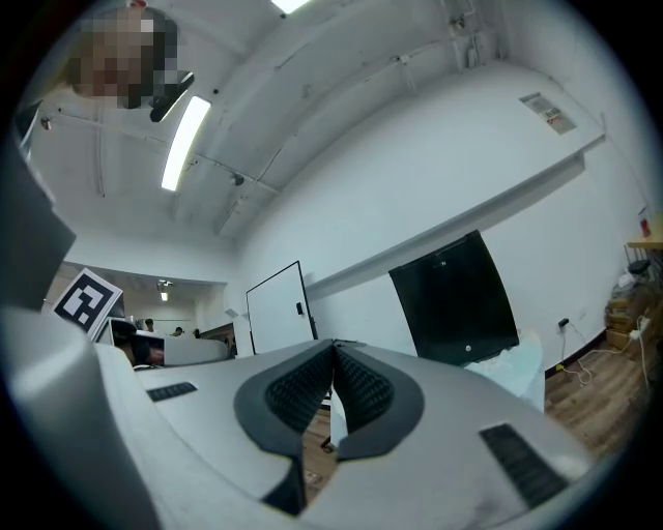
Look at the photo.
Say how far the surface at (x=307, y=219) is from the surface at (x=455, y=162). Round it.
1.5 metres

What's the distance from my viewpoint to the surface at (x=192, y=319)? Round it.
5.4 metres

The surface at (x=251, y=189) is how far from the camera? Round it.
2.0 metres

